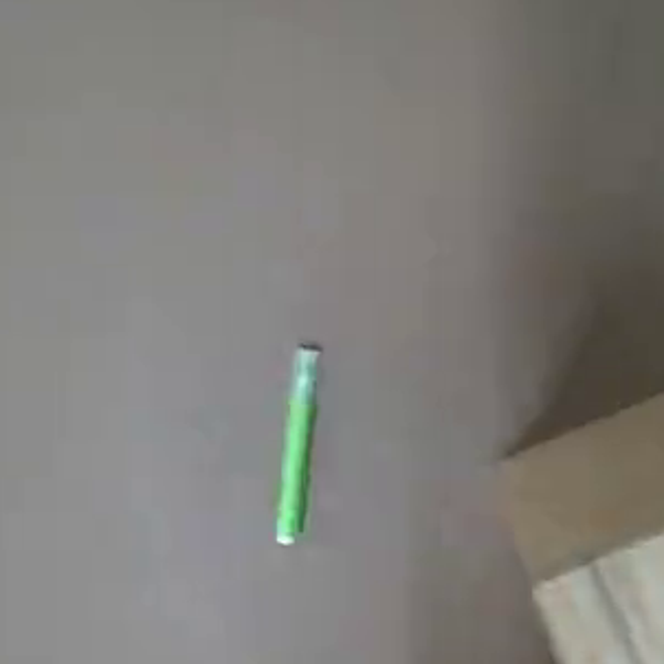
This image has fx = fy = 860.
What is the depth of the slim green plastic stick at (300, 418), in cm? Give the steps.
Physical size ~ 13.6 cm
Edges: (288, 544), (308, 345)
Size in pixels = sqrt((308 - 288)**2 + (544 - 345)**2) = 200 px
Distance = focal length * physical size / size in pixels = 860 * 13.6 / 200 = 58.5 cm
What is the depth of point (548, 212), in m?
0.53
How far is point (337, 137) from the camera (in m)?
0.52
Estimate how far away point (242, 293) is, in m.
0.55
